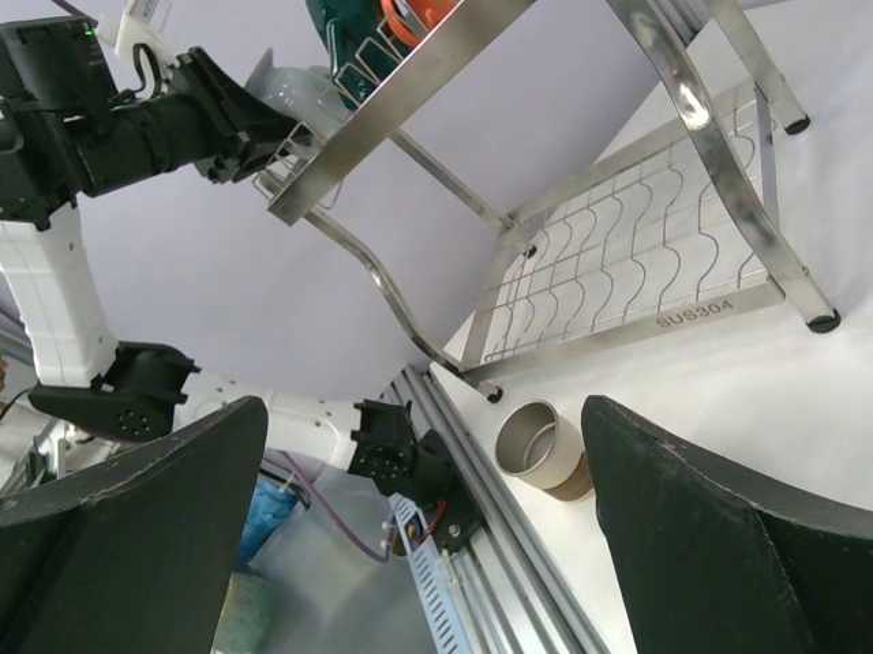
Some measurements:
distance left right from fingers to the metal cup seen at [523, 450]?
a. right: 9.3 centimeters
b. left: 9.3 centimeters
a
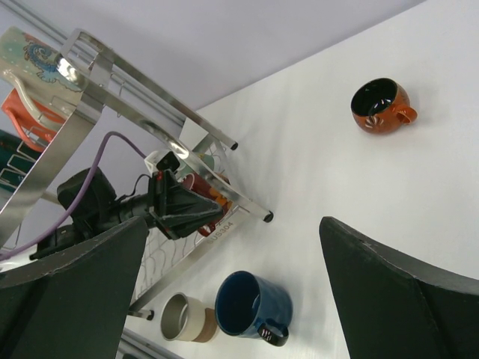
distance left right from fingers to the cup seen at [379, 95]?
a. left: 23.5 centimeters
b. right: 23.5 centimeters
b
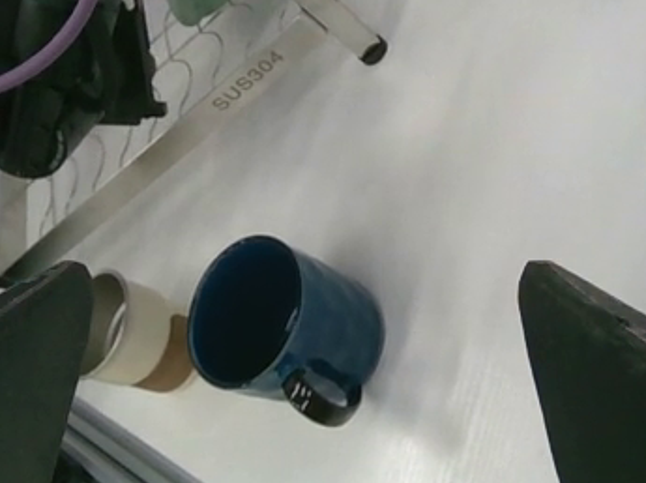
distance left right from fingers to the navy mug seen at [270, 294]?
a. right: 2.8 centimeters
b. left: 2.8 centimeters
b
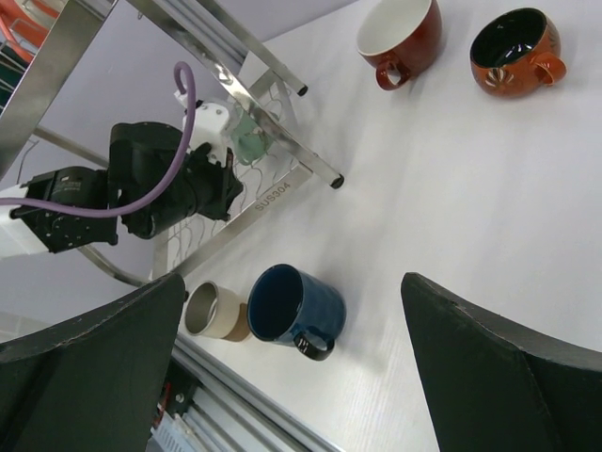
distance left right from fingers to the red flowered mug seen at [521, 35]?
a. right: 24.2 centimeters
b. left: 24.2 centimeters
a
